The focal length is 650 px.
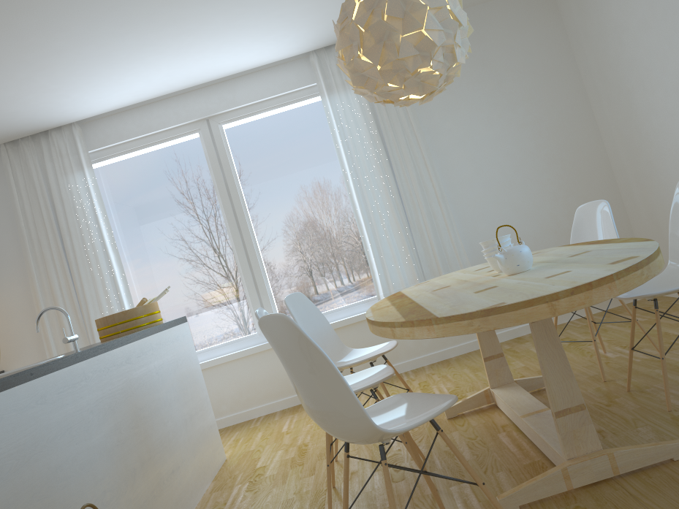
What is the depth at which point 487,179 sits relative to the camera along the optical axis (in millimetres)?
5240

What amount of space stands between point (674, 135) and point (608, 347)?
145 centimetres

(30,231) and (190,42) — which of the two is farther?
(30,231)

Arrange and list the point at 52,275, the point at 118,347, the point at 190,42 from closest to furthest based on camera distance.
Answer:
the point at 118,347 → the point at 190,42 → the point at 52,275

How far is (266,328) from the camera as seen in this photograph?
6.66ft

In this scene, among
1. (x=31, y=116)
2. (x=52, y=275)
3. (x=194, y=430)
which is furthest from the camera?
(x=52, y=275)

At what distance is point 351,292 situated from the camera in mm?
5349

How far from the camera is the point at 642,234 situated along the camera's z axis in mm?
5075

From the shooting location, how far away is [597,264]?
2.18 m

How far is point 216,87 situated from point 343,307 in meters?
2.09

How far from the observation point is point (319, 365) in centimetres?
188

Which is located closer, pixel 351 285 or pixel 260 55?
pixel 260 55

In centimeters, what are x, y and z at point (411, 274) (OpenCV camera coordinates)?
(57, 16, 511)

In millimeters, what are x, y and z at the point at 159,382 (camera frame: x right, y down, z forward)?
(-933, 662, 3421)

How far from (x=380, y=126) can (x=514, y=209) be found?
4.20 feet

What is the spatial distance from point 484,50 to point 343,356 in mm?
2974

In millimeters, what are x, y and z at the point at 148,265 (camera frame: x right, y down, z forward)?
(-1582, 88, 5389)

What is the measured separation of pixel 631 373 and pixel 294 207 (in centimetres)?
303

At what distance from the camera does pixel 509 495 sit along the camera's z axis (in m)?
2.26

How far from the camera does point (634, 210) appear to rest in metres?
5.06

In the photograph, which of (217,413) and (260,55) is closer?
(260,55)

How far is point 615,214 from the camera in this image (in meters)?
5.21

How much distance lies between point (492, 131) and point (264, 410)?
2.92 metres
